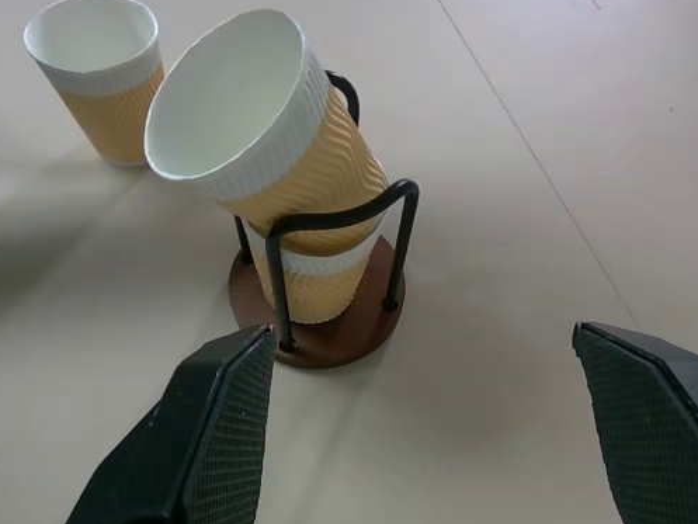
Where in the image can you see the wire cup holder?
(368, 326)

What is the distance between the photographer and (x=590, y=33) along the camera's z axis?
501 mm

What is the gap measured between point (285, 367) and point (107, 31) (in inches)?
9.41

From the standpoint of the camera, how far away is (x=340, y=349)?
1.012 ft

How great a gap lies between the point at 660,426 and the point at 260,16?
19.4cm

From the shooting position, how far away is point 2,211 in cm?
36.4

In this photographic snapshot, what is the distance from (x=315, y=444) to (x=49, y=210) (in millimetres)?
233

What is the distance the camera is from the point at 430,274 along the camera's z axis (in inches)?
13.69

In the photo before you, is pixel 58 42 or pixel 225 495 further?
pixel 58 42

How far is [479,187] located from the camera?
392 mm

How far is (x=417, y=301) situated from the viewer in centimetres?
33.6

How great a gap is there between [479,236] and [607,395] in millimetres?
284

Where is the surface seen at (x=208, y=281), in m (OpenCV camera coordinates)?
(-0.085, 0.012, 0.341)

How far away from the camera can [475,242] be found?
365 mm

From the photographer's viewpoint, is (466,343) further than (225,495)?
Yes

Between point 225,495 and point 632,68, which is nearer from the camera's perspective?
point 225,495

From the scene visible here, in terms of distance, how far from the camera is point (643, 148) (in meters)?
0.423

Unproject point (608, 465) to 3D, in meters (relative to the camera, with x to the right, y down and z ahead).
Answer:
(0.043, 0.034, 0.089)
